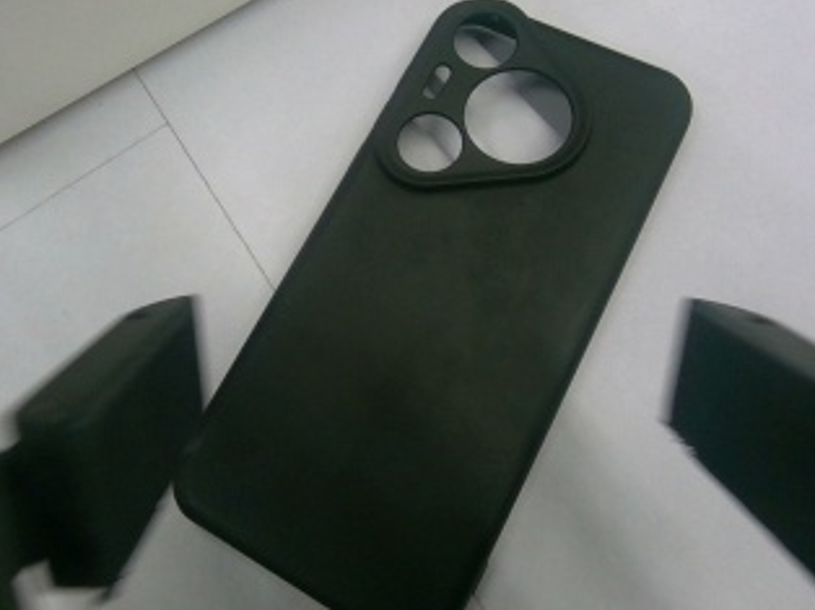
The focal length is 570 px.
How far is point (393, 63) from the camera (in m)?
0.175
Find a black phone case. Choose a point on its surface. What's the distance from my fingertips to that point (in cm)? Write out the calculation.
Where the fingertips would meet: at (427, 330), depth ≈ 11.2 cm
Black phone case: at (377, 419), depth ≈ 13.9 cm
Ahead = object depth - fingertip depth = 13.9 - 11.2 = 2.7 cm
Right of the fingertips ≈ -1.0 cm
Down from the fingertips ≈ 2.3 cm
Total distance = √(ahead² + right² + down²) = √(2.7² + (-1.0)² + 2.3²) = 3.7 cm
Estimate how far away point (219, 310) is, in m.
0.159
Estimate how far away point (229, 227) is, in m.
0.166
